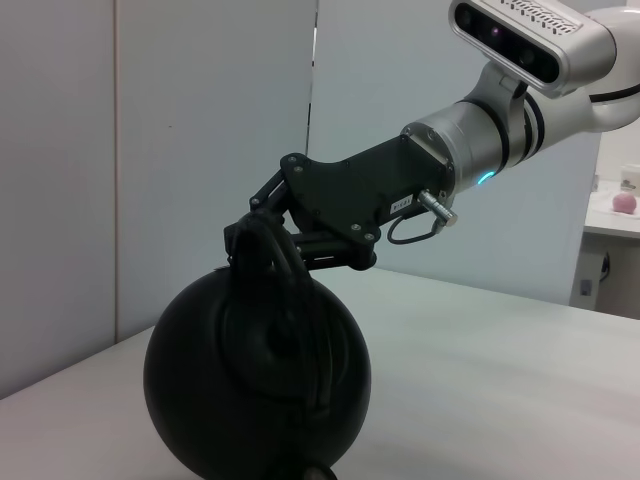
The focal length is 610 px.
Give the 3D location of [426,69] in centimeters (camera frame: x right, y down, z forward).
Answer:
(15.5, -23.7, 84.0)

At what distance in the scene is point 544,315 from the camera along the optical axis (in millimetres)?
770

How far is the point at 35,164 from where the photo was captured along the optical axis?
486 mm

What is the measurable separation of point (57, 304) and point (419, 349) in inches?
14.01

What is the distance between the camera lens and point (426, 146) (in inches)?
15.02

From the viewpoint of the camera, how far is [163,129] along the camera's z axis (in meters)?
0.616

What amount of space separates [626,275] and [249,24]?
147.3 cm

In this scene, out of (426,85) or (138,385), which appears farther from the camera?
(426,85)

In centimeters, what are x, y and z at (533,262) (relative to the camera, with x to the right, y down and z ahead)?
(30.0, 2.7, 83.5)

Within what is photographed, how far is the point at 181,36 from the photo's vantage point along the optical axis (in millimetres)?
616

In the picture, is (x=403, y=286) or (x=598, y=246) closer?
(x=403, y=286)

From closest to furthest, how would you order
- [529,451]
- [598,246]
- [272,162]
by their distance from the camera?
[529,451], [272,162], [598,246]

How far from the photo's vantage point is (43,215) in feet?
1.649

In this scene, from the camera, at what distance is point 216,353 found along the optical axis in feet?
0.973

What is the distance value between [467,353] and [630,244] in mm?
1329

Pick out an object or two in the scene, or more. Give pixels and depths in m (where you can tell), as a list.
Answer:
- round pot [255, 384]: 0.292 m
- handle [289, 300]

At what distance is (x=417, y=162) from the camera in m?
0.380

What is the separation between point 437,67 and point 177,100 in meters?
0.382
